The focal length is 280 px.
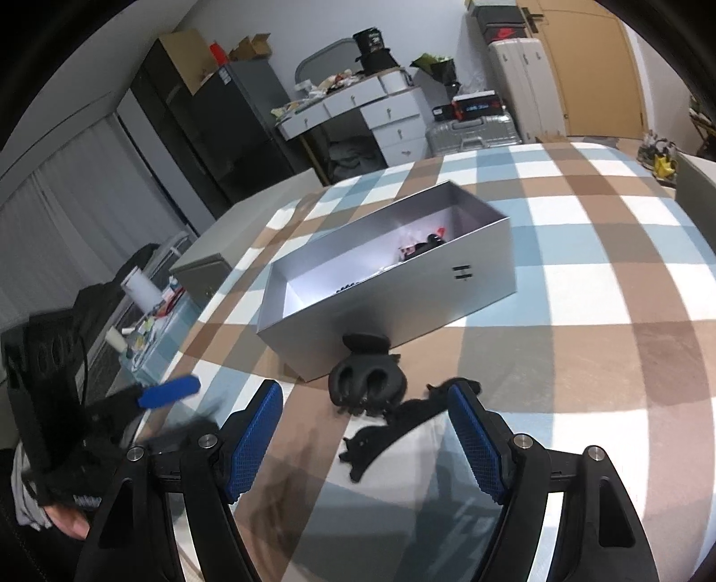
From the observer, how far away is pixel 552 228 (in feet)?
0.70

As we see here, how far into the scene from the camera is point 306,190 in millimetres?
641

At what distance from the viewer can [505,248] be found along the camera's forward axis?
16.2 cm

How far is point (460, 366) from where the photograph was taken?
171 mm

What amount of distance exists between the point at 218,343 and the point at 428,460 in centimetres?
30.0

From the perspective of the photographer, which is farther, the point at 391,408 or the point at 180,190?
the point at 180,190

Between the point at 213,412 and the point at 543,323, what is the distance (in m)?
0.30

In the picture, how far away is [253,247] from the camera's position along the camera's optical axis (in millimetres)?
517

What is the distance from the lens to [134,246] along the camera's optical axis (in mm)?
2343

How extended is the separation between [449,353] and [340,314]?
78 mm

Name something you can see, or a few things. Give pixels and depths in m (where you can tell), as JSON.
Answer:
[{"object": "checked cloth", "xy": [603, 286]}, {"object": "grey box", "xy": [402, 295], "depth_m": 0.174}]

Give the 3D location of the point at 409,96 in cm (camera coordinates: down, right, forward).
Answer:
(-123.8, 25.2, 122.6)

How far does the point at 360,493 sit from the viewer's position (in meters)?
0.14

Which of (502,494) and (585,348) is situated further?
(585,348)

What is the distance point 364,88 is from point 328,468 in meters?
1.77

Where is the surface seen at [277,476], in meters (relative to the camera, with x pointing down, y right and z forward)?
(0.118, -0.063, 0.164)

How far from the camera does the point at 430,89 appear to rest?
1407 millimetres

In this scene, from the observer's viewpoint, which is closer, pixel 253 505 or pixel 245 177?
pixel 253 505
